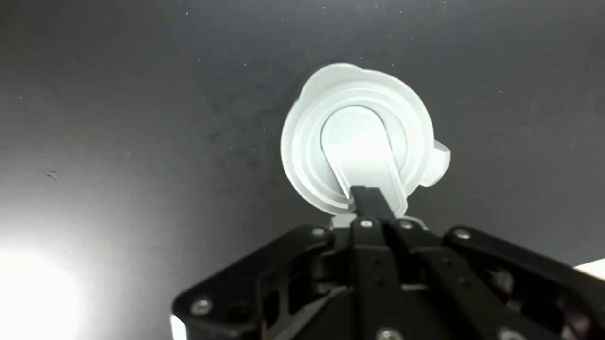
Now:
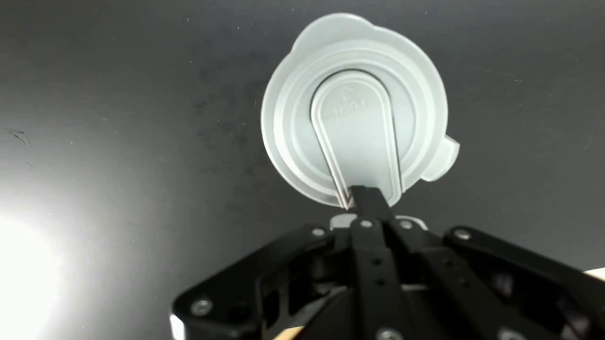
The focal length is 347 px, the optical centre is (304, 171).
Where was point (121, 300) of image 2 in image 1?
[149, 322]
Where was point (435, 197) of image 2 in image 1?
[437, 202]
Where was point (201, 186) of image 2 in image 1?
[219, 209]
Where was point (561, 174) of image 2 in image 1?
[551, 173]
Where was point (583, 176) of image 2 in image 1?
[571, 174]
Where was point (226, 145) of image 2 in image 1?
[239, 170]
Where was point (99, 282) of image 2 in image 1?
[128, 306]
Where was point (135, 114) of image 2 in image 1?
[156, 148]
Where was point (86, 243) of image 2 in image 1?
[114, 270]
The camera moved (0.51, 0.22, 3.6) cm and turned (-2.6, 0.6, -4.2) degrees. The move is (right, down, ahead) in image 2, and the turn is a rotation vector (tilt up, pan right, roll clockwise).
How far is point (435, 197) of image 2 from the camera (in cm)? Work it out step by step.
In image 1: (437, 202)
Lens distortion: small
With the camera's turn undone = (437, 202) rotated by (2.6, -0.6, 4.2) degrees = (430, 196)
Shift in x = 430 - 435 = -5 px, too small to triangulate
Estimated depth ≈ 43.2 cm
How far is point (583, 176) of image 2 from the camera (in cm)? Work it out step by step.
In image 1: (571, 174)
Lens distortion: small
With the camera's turn undone = (571, 174) rotated by (2.6, -0.6, 4.2) degrees = (565, 178)
Shift in x = 565 - 583 = -18 px
Pixels from centre = 565 - 304 = 261 px
Depth = (focal length * move right - pixels from centre * move ahead) / shift = (347 * 0.51 - 261 * 3.6) / (-18) = (176.97 - 939.6) / (-18) = -762.63 / (-18) = 42.4 cm
